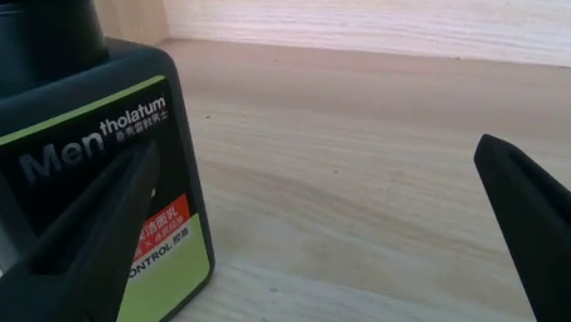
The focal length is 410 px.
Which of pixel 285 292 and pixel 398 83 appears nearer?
pixel 285 292

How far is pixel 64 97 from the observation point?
107 mm

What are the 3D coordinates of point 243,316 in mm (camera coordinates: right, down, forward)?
(-17, 63, 167)

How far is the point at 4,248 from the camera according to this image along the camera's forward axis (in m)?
0.11

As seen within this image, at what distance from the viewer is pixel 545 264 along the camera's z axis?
90mm

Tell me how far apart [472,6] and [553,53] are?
0.261 ft

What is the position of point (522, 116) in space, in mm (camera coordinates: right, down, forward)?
(166, -31, 286)

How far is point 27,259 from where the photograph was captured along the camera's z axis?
0.264 ft

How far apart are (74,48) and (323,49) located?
0.34 metres

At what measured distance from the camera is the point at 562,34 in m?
0.34

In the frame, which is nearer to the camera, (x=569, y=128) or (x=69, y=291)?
(x=69, y=291)

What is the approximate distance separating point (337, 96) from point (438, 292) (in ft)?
0.63

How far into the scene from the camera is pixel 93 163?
11.7 centimetres

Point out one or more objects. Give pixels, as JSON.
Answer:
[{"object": "bottle", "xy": [73, 191]}]

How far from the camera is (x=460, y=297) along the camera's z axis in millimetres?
168

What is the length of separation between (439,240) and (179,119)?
13.3 centimetres

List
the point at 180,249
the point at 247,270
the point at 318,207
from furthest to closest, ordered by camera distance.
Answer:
the point at 318,207 → the point at 247,270 → the point at 180,249

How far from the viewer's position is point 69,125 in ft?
0.36
